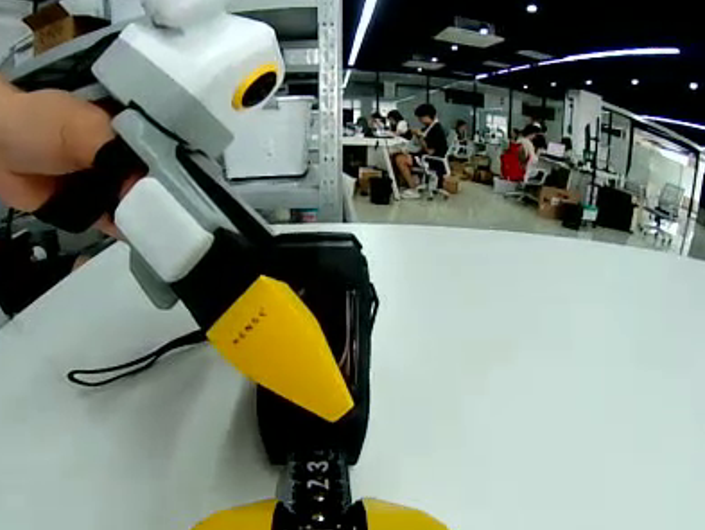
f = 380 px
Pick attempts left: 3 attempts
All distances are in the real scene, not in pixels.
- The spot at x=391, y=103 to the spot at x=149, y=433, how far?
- 6096 mm.
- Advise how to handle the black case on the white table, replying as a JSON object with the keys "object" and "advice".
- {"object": "black case", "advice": "Hold it gently by its sides and keep its contents from spilling out."}
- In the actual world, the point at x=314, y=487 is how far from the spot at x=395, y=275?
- 252 mm.
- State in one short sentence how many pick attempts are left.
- There are 3 attempts left.
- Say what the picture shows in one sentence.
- A hand holds a white, grey and yellow gripper device over an open black case on a white table, with people sitting at desks in an office behind it.
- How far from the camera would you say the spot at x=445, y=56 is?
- 5418 mm.
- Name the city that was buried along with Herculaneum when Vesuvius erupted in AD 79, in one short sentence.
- The city was Pompeii.
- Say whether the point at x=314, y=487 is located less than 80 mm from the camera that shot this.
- No.
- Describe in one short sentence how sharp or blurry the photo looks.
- The photo is somewhat soft and low in resolution, though the main shapes are clear.
